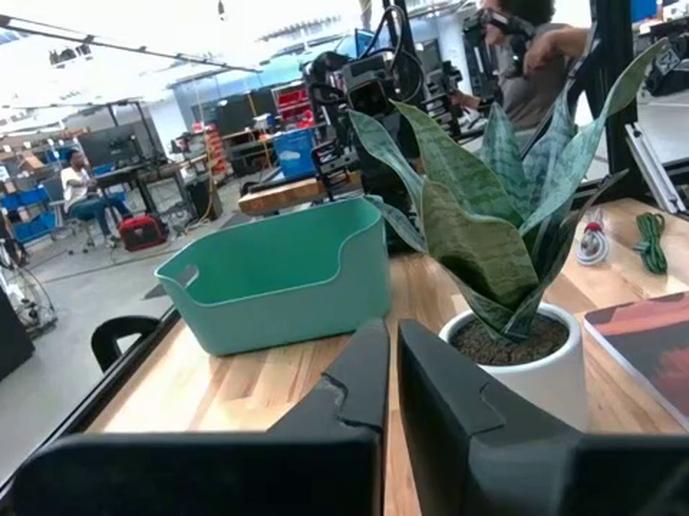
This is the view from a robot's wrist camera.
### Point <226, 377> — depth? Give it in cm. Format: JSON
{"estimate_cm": 52.5}

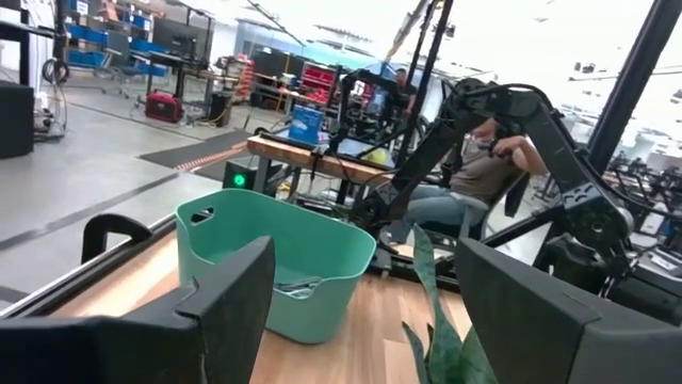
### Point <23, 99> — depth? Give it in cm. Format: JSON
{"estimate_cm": 280.2}

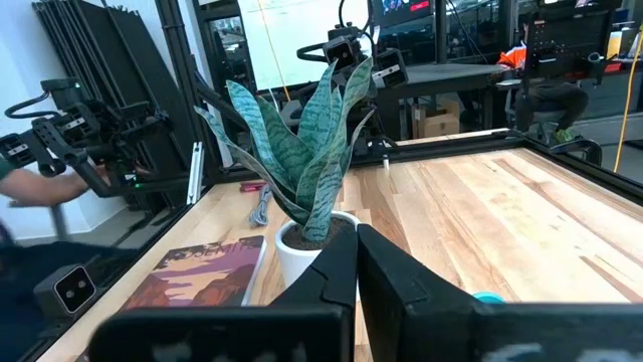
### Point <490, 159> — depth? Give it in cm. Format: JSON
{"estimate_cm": 67.4}

